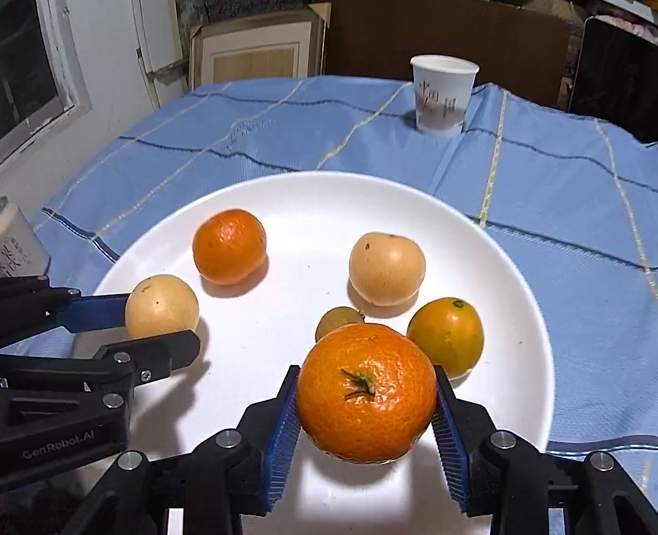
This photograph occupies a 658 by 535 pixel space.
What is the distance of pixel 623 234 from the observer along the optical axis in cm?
22.6

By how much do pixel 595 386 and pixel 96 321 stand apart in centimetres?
27.7

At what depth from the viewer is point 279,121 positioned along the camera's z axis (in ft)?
1.331

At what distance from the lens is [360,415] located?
0.286 feet

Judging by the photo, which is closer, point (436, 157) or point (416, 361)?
point (416, 361)

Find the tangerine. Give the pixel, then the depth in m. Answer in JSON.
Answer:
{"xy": [367, 393], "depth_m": 0.090}

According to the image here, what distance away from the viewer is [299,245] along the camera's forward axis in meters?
0.228

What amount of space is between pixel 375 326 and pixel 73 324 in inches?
5.87

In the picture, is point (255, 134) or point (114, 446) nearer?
point (114, 446)

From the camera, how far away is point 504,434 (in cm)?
6.8

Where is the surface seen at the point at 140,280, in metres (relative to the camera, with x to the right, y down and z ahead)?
(-0.125, 0.007, 0.202)

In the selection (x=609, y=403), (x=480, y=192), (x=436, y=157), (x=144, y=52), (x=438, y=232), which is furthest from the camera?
(x=144, y=52)

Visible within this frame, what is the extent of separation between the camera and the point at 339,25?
1011 mm

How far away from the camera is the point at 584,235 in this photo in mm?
229

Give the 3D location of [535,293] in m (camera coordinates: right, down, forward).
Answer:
(0.135, 0.016, 0.197)

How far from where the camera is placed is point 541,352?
13.3cm

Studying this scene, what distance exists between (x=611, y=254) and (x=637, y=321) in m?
0.074

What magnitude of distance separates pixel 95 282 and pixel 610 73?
1.265m
